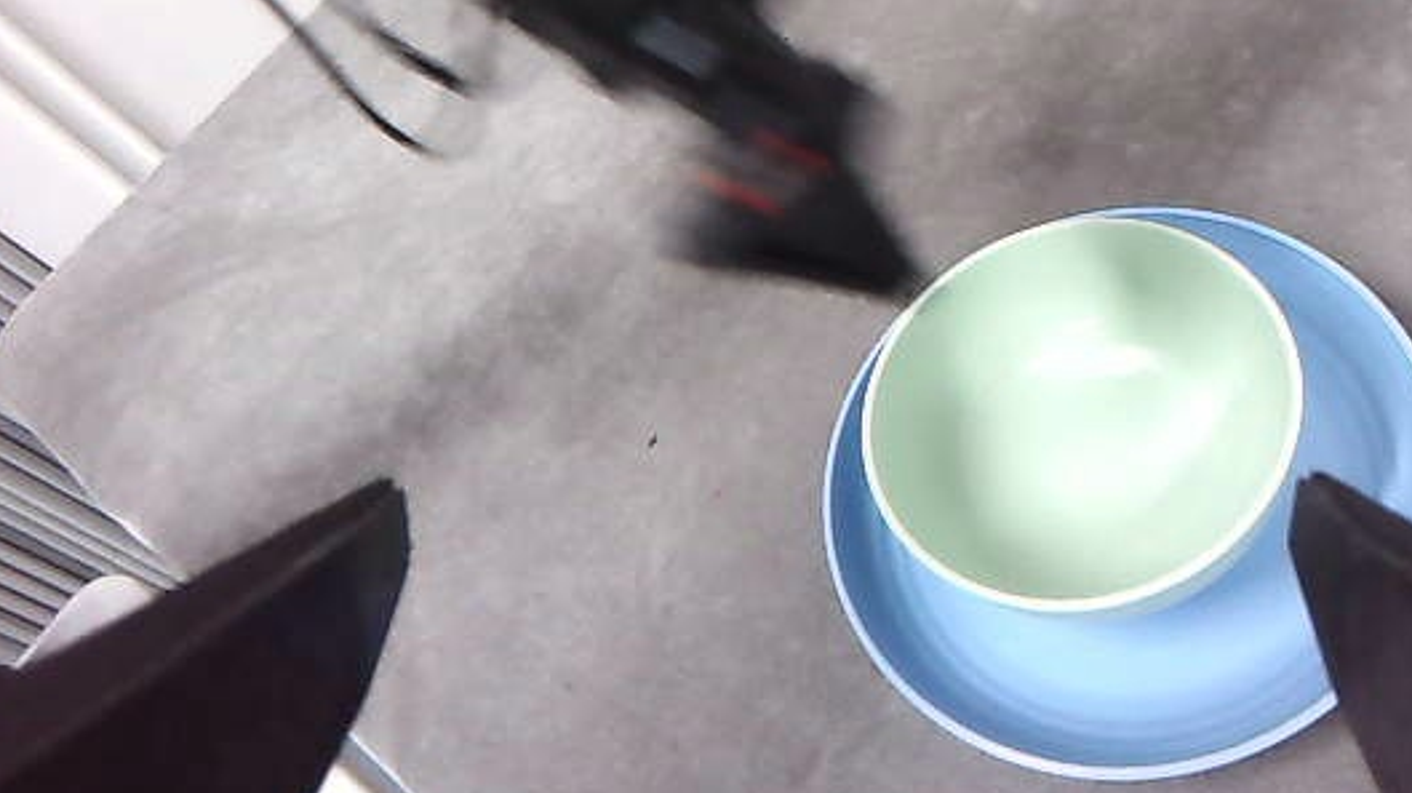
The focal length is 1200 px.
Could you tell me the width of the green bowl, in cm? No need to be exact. about 13cm
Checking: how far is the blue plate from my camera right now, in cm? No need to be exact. about 36cm
